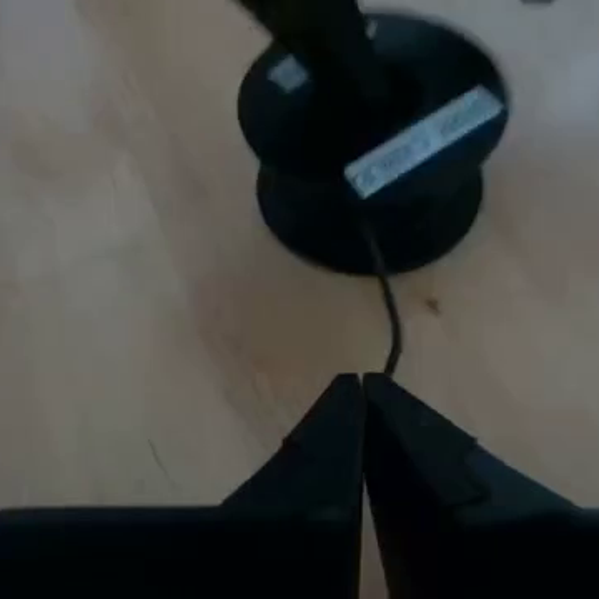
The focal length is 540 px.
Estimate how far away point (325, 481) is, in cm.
6.2
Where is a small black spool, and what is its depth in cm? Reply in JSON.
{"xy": [321, 110], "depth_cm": 13.9}
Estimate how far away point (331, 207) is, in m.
0.140
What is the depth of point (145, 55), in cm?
20.2
